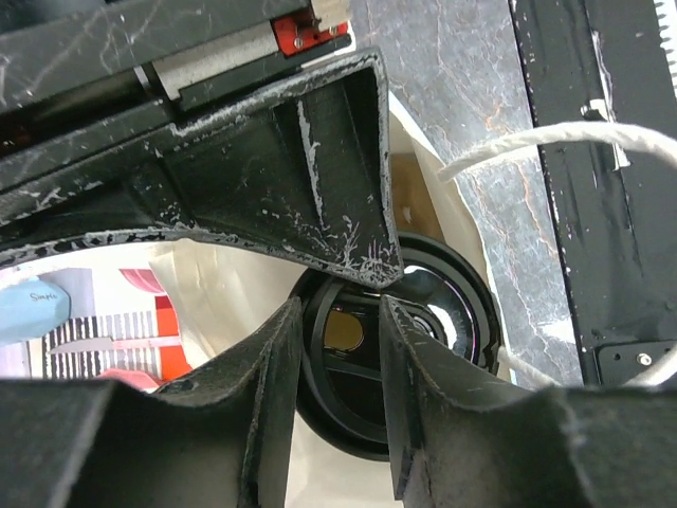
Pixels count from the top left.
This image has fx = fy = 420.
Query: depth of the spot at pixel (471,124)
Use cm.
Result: Roughly 41.5 cm.
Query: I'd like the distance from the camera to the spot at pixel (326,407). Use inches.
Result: Roughly 5.8 in.
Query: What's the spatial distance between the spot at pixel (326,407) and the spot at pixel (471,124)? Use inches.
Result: Roughly 13.9 in.
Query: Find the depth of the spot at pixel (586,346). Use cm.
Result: Roughly 38.2 cm.
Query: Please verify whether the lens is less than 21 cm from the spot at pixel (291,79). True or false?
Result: True.
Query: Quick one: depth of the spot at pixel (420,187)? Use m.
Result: Roughly 0.387 m.
